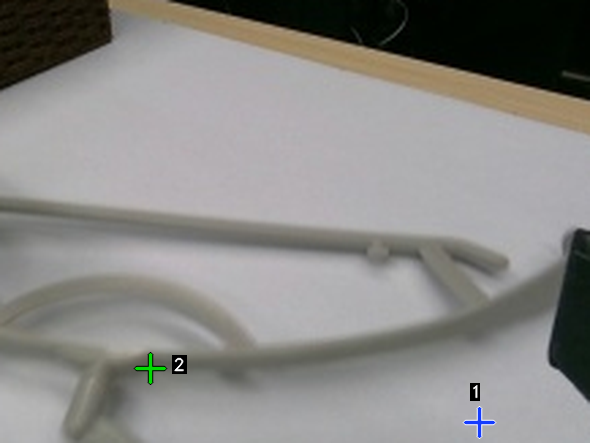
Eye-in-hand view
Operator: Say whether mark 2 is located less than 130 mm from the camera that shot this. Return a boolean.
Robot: False
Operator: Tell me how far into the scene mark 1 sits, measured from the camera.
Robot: 241 mm
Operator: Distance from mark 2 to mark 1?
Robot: 132 mm
